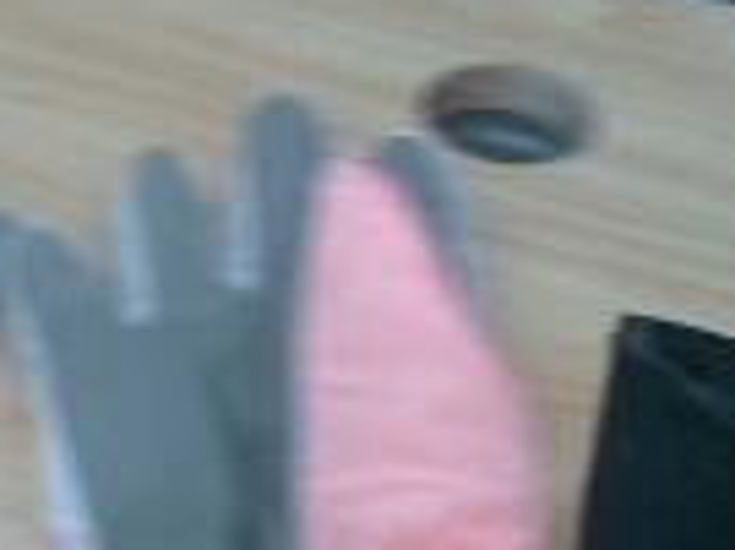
how far away is the spot at pixel (634, 362) from the camera in this shot
Answer in cm. No need to be exact. Leave out the unit.
Answer:
10
Which is nearer to us in this shot, the spot at pixel (732, 514) or the spot at pixel (541, 171)?
Answer:
spot at pixel (732, 514)
Work out which of the spot at pixel (481, 176) and the spot at pixel (672, 530) is closer to the camera.
Answer:
spot at pixel (672, 530)
